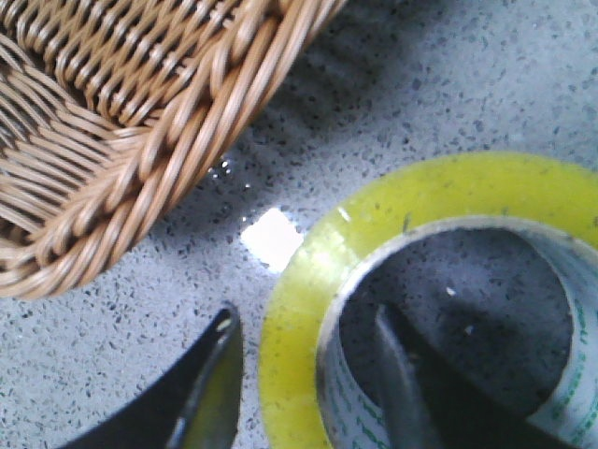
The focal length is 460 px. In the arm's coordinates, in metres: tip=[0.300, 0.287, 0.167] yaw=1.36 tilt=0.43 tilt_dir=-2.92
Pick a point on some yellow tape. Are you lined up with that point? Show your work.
Yellow tape: at (551, 192)
Spot straight below the gripper: (305, 339)
Error right in the picture ≈ 0.060 m
Error up in the picture ≈ 0.034 m
Picture right, in the arm's axes = (cos(yaw), sin(yaw)) = (cos(1.36), sin(1.36)) = (0.209, 0.978)
Picture up, in the arm's axes = (-sin(yaw), cos(yaw)) = (-0.978, 0.209)
Move = error right · picture right + error up · picture up = 0.060 · (0.209, 0.978) + 0.034 · (-0.978, 0.209) = (-0.021, 0.066) m
Target = tip + move = (0.300, 0.287) + (-0.021, 0.066) = (0.279, 0.353) m
Distance to move = √((-0.021)² + 0.066²) = 0.069 m
Lined up (within 0.02 m)? 0.069 ≥ 0.02, so no
